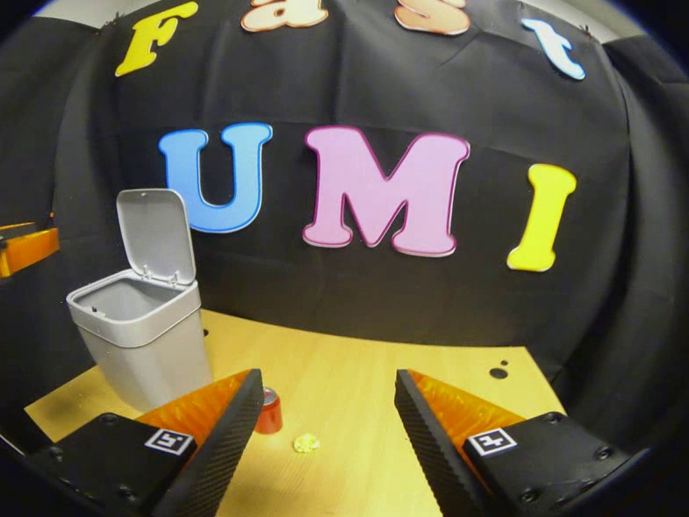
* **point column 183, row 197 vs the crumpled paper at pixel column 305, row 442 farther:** Point column 183, row 197
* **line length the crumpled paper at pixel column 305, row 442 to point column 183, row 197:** 72.5 centimetres
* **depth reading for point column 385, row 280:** 69.5 centimetres
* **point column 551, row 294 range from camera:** 63.8 centimetres
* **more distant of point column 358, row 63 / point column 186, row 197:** Point column 186, row 197
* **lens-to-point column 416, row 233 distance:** 63.5 centimetres
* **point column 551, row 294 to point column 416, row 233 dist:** 46.5 centimetres
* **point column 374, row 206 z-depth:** 62.6 centimetres
